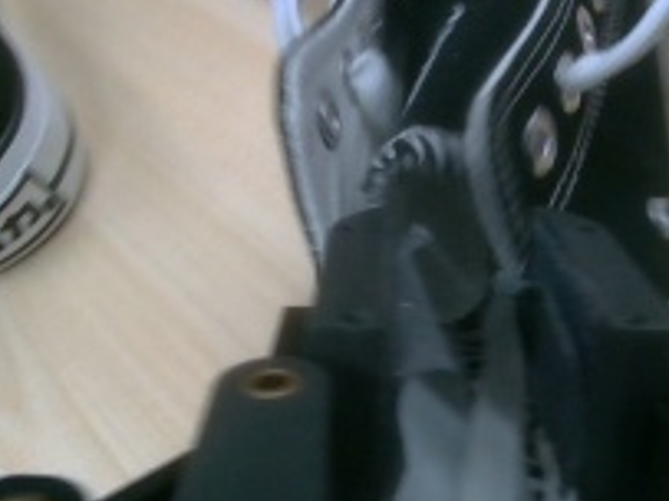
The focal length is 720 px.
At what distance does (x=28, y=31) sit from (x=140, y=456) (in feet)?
0.597

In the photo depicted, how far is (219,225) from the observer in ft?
0.705

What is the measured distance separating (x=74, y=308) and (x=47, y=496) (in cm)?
16.0

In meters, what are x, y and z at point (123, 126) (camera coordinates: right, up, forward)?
(-0.070, 0.042, 0.246)

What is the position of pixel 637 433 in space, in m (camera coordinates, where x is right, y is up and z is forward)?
(0.032, -0.019, 0.073)

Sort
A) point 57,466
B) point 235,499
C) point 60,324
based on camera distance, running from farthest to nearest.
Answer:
1. point 60,324
2. point 57,466
3. point 235,499

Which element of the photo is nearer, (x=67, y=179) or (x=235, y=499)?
(x=235, y=499)

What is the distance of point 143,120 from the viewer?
0.244 meters

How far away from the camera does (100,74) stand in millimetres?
261

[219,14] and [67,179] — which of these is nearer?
[67,179]

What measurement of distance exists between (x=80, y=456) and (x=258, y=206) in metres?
0.082

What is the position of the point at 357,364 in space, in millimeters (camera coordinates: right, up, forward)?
(3, -12, 75)

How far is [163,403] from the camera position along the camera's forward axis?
0.634 ft

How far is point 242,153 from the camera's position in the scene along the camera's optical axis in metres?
0.226

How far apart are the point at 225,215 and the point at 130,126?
2.19 inches

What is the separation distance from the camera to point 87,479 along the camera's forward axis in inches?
7.46

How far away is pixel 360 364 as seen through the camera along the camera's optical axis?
75 mm

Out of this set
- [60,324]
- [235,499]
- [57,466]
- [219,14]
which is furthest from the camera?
[219,14]

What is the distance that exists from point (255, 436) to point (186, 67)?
207 mm

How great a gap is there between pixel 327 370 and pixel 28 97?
176 mm

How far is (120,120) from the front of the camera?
247 millimetres

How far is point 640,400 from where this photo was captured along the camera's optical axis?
0.239 ft

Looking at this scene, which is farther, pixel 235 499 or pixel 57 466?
pixel 57 466
